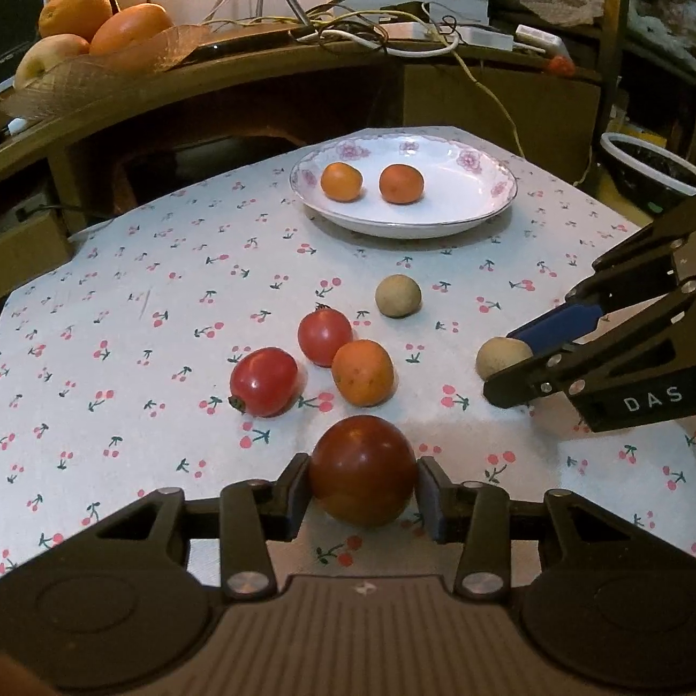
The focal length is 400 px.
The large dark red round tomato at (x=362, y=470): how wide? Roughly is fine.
0.04 meters

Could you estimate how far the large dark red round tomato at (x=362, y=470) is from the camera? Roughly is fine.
0.13 meters

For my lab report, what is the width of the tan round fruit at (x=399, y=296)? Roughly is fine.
0.03 meters

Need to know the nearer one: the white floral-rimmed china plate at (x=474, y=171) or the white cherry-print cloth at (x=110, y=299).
the white cherry-print cloth

